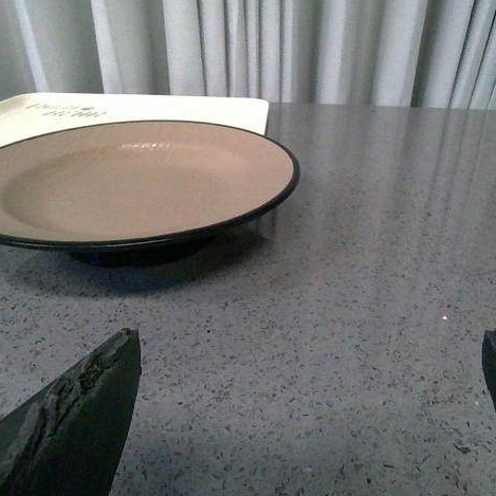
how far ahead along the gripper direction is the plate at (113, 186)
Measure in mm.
225 mm
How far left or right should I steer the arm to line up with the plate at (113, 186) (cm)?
12.7 cm left
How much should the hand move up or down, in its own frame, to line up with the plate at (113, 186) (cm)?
5.1 cm down
